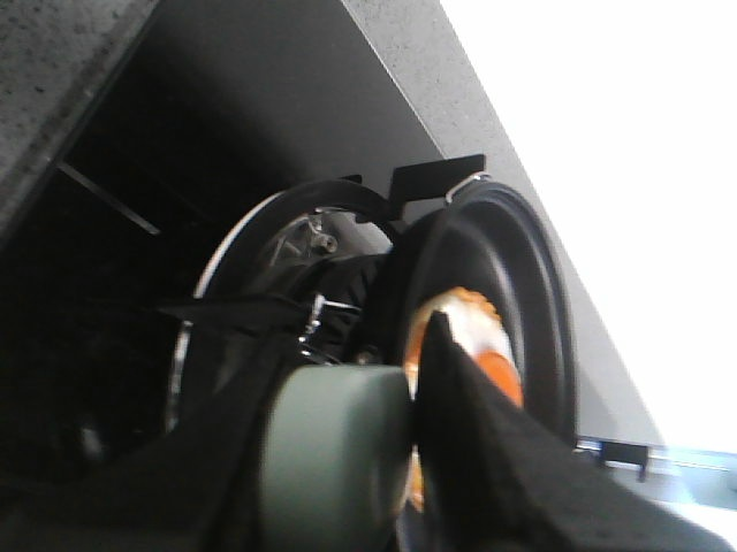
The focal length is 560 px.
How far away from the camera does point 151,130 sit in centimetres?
19.5

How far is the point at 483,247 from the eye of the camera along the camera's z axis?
10.13 inches

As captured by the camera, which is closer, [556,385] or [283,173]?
[283,173]

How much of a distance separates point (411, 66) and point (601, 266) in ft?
1.226

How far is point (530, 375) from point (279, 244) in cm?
14.3

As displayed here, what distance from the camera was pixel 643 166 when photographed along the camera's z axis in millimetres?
476

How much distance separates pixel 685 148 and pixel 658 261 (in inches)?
6.93

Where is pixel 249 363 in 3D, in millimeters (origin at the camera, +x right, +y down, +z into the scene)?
(-22, 20, 102)

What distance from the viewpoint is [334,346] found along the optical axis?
0.567ft

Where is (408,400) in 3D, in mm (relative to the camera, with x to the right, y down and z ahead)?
(8, 31, 115)

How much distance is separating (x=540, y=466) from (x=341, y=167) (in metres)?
0.228

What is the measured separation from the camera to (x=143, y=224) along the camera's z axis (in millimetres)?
189

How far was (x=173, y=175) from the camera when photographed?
0.658ft

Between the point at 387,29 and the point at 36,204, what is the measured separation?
0.781 feet

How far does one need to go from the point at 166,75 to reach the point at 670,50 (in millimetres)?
331

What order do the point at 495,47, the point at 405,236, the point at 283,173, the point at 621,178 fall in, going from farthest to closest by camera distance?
1. the point at 621,178
2. the point at 495,47
3. the point at 283,173
4. the point at 405,236

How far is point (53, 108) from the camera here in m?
0.170

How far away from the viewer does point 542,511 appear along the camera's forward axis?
61 millimetres

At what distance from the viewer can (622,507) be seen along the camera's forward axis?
6.4cm

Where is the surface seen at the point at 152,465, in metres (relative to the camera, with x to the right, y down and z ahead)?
(-0.026, 0.026, 0.068)

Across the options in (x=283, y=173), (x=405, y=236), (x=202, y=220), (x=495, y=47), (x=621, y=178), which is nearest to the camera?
(x=405, y=236)

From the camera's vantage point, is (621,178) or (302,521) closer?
(302,521)

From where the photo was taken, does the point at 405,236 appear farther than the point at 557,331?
No
